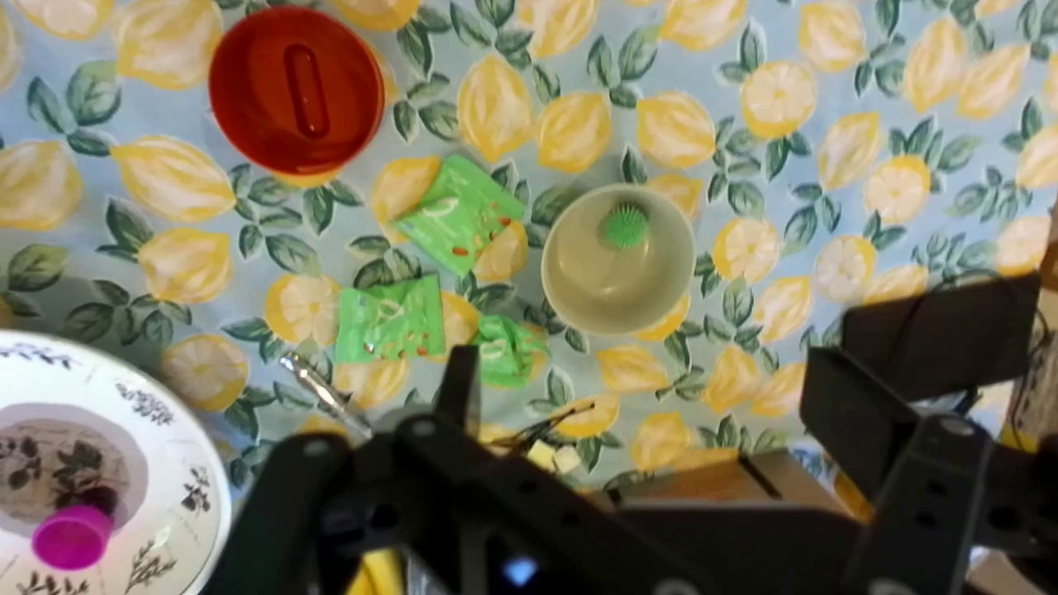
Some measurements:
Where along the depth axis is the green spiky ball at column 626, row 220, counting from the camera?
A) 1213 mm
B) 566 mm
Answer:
B
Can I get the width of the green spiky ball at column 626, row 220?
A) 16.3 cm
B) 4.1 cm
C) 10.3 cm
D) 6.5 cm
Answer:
B
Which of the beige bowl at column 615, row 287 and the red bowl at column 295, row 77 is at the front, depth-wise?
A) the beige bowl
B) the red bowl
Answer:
B
